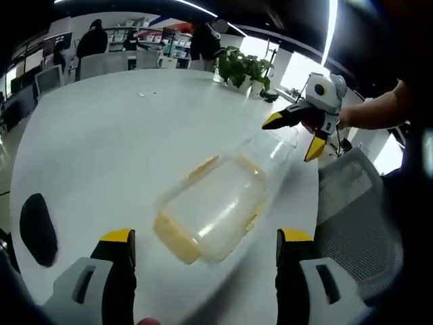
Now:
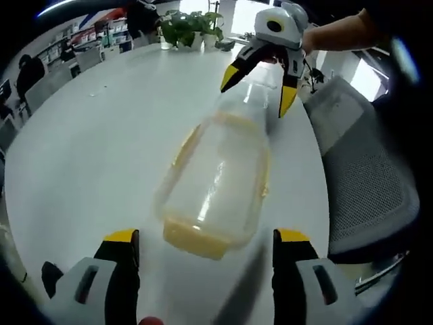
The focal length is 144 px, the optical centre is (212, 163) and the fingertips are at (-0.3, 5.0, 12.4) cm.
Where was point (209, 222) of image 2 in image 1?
[194, 232]
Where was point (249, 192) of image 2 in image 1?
[237, 223]
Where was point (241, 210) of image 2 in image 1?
[224, 234]
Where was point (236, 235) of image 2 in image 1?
[212, 251]
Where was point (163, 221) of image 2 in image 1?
[157, 214]
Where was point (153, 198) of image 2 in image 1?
[157, 199]
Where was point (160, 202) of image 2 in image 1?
[163, 202]
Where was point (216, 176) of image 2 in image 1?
[216, 202]
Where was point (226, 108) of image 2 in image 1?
[247, 153]
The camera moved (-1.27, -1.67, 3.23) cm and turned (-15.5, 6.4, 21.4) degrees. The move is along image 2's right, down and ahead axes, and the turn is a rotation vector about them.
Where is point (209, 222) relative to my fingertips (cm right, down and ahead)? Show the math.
In image 1: (194, 232)
Lens distortion: too large to triangulate
Depth ≈ 14.0 cm
Right of the camera ≈ -0.3 cm
Down from the camera ≈ 6.1 cm
From the fingertips = (right, down, depth) − fingertips = (-0.3, 6.1, 14.0) − (-0.3, 5.0, 12.4) = (0.0, 1.1, 1.6) cm
Between the fingers? no
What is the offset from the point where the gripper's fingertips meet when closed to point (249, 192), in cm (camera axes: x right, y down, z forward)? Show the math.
In image 1: (237, 223)
Lens distortion: too large to triangulate
Depth ≈ 16.5 cm
Right of the camera ≈ 4.4 cm
Down from the camera ≈ 3.5 cm
From the fingertips = (right, down, depth) − fingertips = (4.4, 3.5, 16.5) − (-0.3, 5.0, 12.4) = (4.7, -1.5, 4.1) cm
Between the fingers? no
